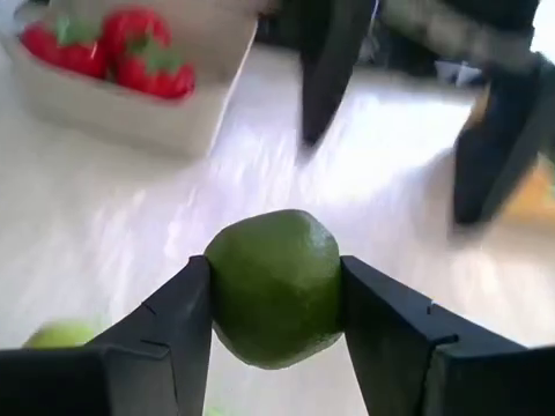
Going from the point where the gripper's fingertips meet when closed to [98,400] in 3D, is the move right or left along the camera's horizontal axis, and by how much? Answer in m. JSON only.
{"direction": "left", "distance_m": 0.019}

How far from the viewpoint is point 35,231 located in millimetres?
266

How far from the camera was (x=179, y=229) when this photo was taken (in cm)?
30.3

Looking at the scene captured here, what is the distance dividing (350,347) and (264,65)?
0.442 metres

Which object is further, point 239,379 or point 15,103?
point 15,103

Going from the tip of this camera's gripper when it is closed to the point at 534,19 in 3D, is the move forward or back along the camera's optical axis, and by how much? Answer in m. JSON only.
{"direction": "forward", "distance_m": 0.040}

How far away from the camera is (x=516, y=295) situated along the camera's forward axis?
1.200 ft

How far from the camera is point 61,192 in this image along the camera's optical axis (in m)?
0.291

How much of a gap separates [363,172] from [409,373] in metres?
0.354

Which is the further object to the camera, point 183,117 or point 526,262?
point 526,262

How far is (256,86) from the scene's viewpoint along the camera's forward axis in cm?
44.9

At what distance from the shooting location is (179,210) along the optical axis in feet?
1.028

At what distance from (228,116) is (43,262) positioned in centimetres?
23.2

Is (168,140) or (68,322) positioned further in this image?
(168,140)

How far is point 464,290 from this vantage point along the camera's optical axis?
35.1 centimetres

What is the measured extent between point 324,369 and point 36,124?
321 millimetres

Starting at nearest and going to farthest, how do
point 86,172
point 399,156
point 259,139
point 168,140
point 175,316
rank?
point 175,316 < point 86,172 < point 168,140 < point 259,139 < point 399,156

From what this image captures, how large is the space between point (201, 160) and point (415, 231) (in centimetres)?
21.9

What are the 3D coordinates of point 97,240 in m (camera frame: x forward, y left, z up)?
(0.276, 0.138, -0.025)

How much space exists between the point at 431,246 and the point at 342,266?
0.991ft

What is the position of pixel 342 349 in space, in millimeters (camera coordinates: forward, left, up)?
(283, -48, -105)

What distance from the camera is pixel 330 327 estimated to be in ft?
0.317

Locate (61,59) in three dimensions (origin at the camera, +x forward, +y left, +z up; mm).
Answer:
(297, 179, 124)

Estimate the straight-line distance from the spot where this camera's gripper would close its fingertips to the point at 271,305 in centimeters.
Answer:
1.9

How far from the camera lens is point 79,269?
0.259 metres

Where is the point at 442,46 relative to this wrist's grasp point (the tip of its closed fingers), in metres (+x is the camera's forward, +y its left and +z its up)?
(0.048, -0.065, 0.084)

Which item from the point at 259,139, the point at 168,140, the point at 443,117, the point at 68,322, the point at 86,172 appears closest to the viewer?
the point at 68,322
